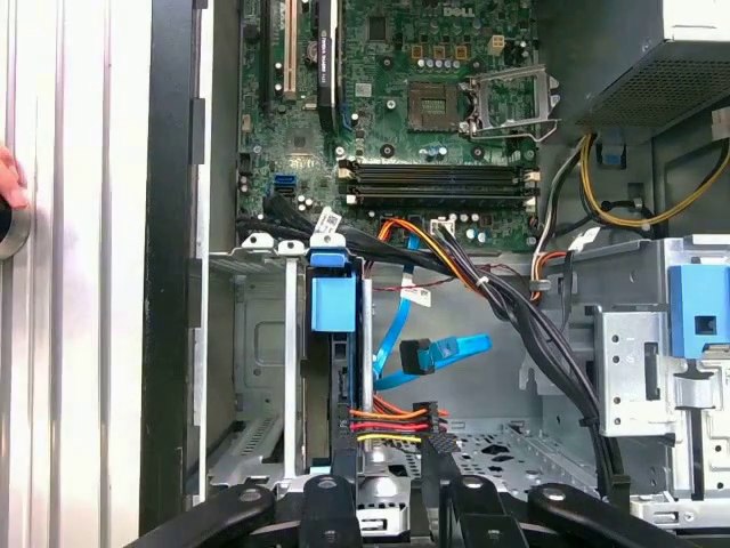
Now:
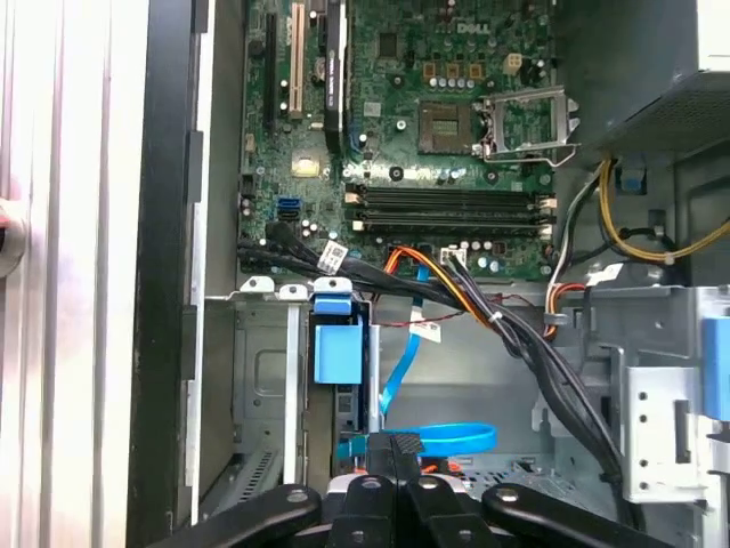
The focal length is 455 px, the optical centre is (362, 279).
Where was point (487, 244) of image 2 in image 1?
[475, 217]
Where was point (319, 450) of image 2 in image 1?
[317, 398]
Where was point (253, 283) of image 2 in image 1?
[254, 240]
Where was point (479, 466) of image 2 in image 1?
[471, 429]
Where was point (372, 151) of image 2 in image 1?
[364, 129]
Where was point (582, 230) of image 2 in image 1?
[565, 203]
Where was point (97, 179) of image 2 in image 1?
[99, 161]
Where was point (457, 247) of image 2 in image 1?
[446, 218]
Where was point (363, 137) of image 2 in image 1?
[355, 116]
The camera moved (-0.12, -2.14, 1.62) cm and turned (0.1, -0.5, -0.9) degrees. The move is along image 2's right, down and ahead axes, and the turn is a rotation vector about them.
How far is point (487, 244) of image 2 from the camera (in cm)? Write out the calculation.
Match in image 1: (475, 217)
Lens distortion: small
Corrected for the turn = (475, 217) rotated by (-0.1, 0.5, 0.9) degrees = (480, 219)
Disparity in y = 219 - 244 = -25 px
Pixels from centre = 219 - 279 = -60 px
Depth = (focal length * move down - pixels from centre * move ahead) / disparity = (455 * (-2.14) - (-60) * 1.62) / (-25) = (-973.7 - (-97.2)) / (-25) = -876.5 / (-25) = 35.1 cm
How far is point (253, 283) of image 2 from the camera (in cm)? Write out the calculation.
Match in image 1: (254, 240)
Lens distortion: small
Corrected for the turn = (254, 240) rotated by (-0.1, 0.5, 0.9) degrees = (259, 239)
Disparity in y = 239 - 283 = -44 px
Pixels from centre = 239 - 279 = -40 px
Depth = (focal length * move down - pixels from centre * move ahead) / disparity = (455 * (-2.14) - (-40) * 1.62) / (-44) = (-973.7 - (-64.8)) / (-44) = -908.9 / (-44) = 20.7 cm
